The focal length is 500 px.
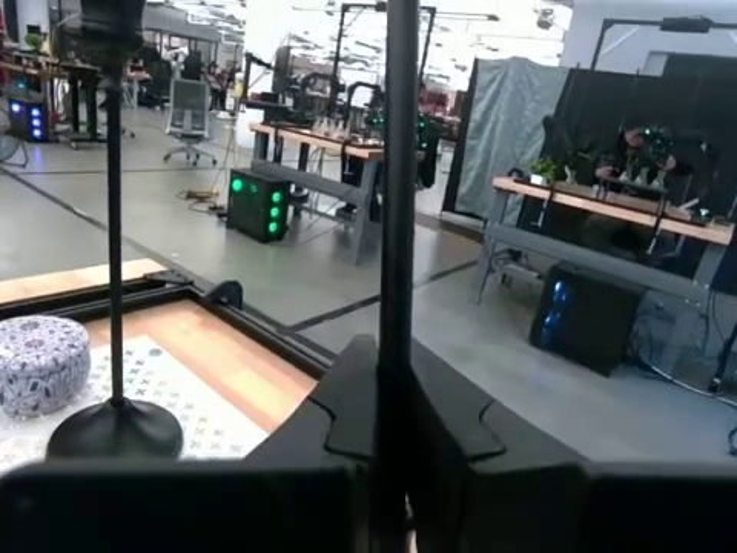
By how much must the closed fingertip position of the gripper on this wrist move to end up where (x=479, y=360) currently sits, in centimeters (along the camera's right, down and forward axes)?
(54.9, 40.1, 242.3)

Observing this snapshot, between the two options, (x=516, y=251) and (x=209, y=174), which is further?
(x=209, y=174)

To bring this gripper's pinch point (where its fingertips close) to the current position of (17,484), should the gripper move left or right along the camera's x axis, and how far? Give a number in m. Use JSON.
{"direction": "left", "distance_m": 0.029}

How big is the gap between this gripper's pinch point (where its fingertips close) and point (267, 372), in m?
0.555

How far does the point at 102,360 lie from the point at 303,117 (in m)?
3.981

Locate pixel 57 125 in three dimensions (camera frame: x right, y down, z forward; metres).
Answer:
(-3.346, -1.628, 5.132)

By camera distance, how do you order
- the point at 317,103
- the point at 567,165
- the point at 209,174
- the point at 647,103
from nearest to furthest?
1. the point at 567,165
2. the point at 647,103
3. the point at 317,103
4. the point at 209,174

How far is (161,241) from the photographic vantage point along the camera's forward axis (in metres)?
3.334

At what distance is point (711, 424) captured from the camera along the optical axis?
234.1cm

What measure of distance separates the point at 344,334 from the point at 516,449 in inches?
99.74

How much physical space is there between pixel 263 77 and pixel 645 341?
11.780ft

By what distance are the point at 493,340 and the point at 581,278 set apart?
0.552m

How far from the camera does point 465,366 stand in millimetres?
2439

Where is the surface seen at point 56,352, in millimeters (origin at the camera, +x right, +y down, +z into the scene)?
(-177, 43, 272)

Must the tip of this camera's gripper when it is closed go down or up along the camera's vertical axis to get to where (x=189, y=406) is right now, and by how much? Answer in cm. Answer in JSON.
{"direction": "down", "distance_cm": 6.5}

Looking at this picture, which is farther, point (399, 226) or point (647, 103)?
point (647, 103)

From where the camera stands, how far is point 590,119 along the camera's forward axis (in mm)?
3550

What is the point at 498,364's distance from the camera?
251.1 centimetres

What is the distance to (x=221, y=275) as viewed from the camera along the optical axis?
117.95 inches

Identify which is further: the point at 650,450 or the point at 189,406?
the point at 650,450

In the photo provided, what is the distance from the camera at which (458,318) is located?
9.709 ft

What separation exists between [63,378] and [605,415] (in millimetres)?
2374

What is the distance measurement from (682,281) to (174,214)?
11.303 feet

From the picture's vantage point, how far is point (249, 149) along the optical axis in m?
4.552

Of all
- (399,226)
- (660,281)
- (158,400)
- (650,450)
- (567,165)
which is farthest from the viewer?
(567,165)

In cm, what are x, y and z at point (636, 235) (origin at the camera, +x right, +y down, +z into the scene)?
(144.3, -22.1, 275.5)

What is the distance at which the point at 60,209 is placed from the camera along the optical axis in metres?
3.494
